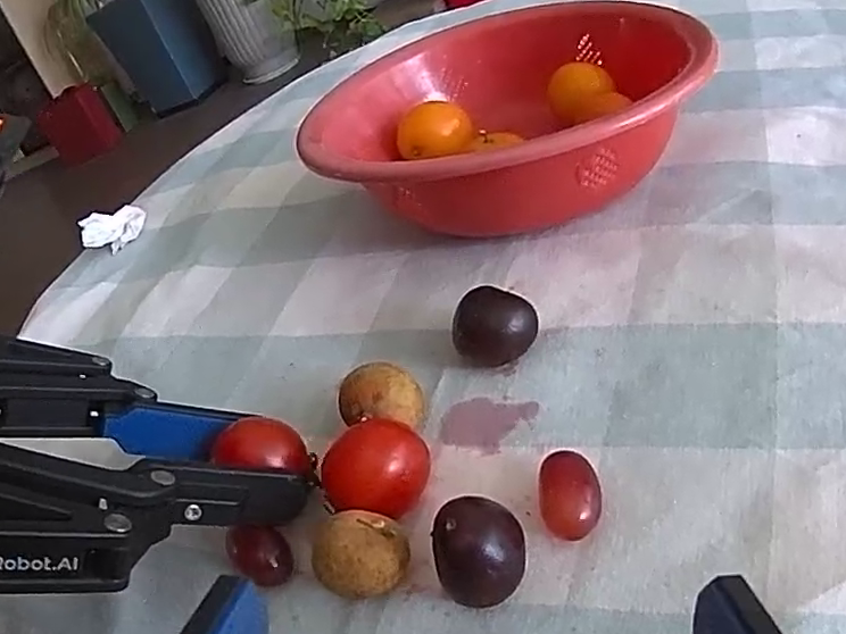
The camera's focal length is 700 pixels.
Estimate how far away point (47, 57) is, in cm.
242.2
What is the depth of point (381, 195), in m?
0.286
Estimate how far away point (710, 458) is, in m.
0.198
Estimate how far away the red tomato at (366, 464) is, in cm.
21.1
